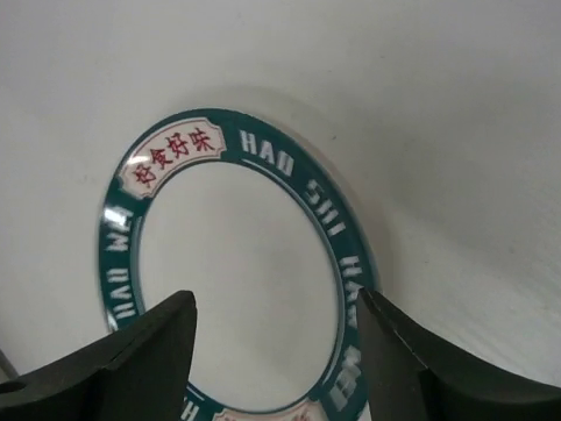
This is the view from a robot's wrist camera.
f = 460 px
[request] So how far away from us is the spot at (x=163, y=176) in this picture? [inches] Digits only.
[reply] 9.6
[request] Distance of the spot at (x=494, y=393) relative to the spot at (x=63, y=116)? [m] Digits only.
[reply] 0.309
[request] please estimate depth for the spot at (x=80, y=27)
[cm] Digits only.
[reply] 28.3
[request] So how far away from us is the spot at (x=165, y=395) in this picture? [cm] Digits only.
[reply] 11.1
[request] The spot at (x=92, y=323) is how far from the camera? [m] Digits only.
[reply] 0.318
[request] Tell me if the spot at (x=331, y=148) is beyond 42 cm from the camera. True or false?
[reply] false
